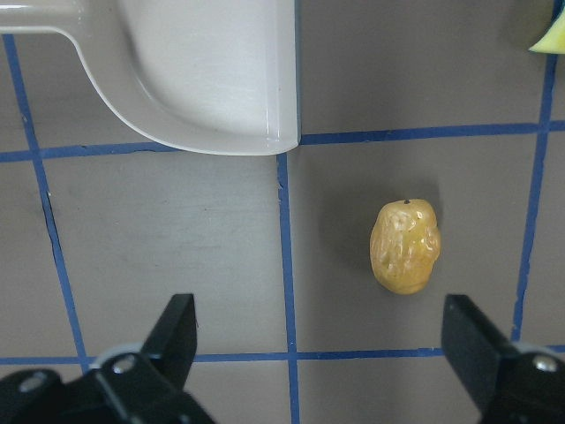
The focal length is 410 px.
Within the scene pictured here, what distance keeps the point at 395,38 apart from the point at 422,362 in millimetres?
351

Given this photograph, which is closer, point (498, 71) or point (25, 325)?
point (498, 71)

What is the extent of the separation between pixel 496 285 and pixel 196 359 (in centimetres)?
34.5

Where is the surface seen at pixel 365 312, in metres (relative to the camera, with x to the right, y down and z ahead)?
(0.088, 0.113, 0.453)

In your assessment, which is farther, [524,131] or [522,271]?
[522,271]

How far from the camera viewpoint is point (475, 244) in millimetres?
423

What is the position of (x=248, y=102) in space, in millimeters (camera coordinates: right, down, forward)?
(-36, -103, 390)

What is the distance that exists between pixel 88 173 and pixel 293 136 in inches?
8.39

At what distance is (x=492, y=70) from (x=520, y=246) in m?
0.180

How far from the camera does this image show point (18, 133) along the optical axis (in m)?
0.408

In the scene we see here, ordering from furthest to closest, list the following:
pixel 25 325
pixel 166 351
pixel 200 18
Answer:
pixel 25 325, pixel 200 18, pixel 166 351

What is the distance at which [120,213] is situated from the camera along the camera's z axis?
16.90 inches

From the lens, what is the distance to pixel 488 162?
1.318 ft

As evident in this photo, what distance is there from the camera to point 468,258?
428 millimetres

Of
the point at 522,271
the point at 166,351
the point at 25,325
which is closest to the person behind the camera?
the point at 166,351

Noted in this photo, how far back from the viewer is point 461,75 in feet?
1.253

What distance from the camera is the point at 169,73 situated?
1.232 feet

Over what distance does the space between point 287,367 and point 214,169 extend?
246 millimetres

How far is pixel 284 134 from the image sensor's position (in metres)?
0.395

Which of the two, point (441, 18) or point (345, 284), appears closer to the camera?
point (441, 18)

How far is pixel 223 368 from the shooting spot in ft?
1.570

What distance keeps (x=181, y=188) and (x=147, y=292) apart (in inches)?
4.97

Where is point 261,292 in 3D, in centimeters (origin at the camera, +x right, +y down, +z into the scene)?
(-2.7, 9.1, 45.0)
